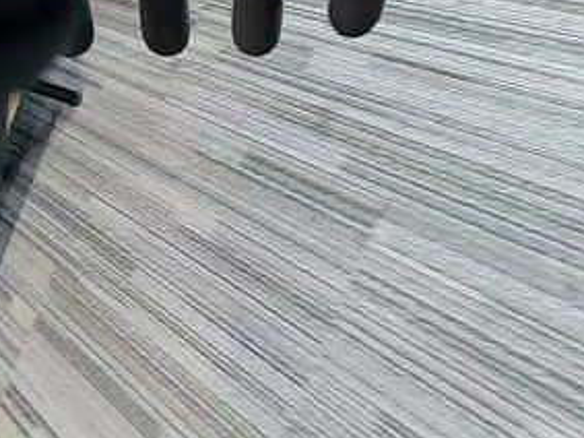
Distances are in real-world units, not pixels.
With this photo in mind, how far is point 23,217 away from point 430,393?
0.657 metres

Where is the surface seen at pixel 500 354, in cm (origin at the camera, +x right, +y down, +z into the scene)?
(17.6, 11.7, 63.8)

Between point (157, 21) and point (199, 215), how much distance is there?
659 millimetres

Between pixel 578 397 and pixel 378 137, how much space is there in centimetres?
28.9

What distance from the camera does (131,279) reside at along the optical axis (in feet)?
2.807

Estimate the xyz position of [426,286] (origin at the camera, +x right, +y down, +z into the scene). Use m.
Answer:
(0.123, 0.063, 0.674)

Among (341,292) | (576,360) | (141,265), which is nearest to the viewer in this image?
(576,360)

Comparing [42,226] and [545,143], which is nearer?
[545,143]

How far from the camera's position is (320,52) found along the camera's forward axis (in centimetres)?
76.4

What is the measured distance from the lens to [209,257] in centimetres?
79.8

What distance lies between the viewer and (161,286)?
0.828 metres

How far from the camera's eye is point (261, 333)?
2.460 feet

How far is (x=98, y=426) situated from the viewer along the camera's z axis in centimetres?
84.6

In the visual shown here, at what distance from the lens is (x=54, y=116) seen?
0.983m

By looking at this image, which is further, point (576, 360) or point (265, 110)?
point (265, 110)

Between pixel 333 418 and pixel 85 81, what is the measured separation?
1.971 feet

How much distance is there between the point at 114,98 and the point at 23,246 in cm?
28.6

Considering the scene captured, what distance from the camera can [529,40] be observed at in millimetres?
665

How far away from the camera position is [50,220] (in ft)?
3.120

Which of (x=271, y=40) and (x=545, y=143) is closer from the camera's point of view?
(x=271, y=40)

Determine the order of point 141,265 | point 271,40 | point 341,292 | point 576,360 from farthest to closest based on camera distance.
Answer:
point 141,265
point 341,292
point 576,360
point 271,40

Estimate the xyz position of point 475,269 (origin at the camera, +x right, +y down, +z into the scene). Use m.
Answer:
(0.163, 0.045, 0.658)
